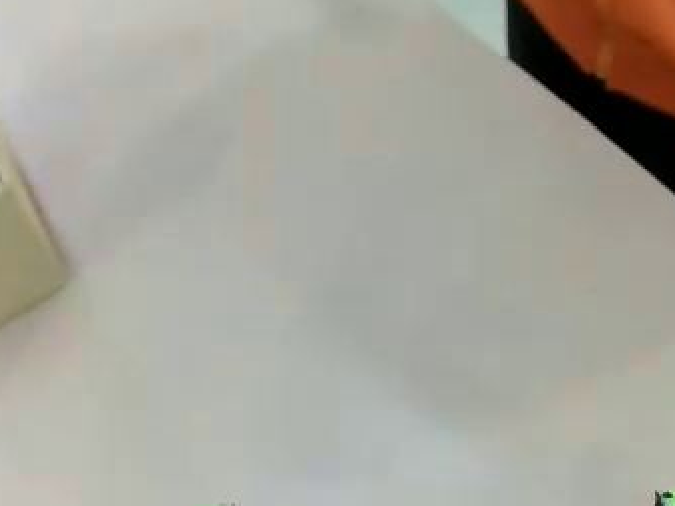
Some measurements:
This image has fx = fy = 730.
At what distance from the camera does the point at (577, 386) appear (m)? Answer: 0.355
depth of the point at (35, 39)
Report lengths in m. Answer: 0.572
Compare the point at (191, 235) with the point at (446, 452): which one is closer to the camera? Answer: point at (446, 452)
Determine the distance from the point at (525, 440) to the point at (236, 394). Report lengths in m. Answer: 0.147
how far away is the point at (280, 398) from the camera in this shot
Report lengths in m. Answer: 0.365
The point at (577, 386) from the point at (280, 398), distance (m)? Answer: 0.152
What's the depth to the point at (525, 440) (m)? Answer: 0.341
Where along the depth axis is the point at (236, 394), counting from the camera (m)? Answer: 0.368
